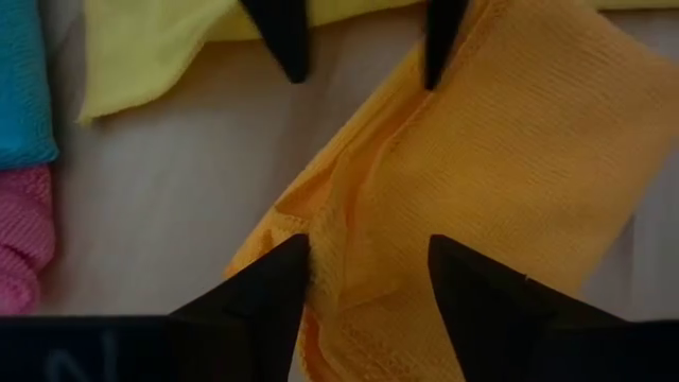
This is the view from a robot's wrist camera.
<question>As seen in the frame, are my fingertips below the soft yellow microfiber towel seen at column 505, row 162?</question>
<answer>Yes.</answer>
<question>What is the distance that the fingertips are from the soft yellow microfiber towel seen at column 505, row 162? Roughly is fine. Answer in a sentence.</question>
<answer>The soft yellow microfiber towel seen at column 505, row 162 sits 2 inches from the gripper's fingertips.</answer>
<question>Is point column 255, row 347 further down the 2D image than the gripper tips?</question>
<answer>Yes.</answer>
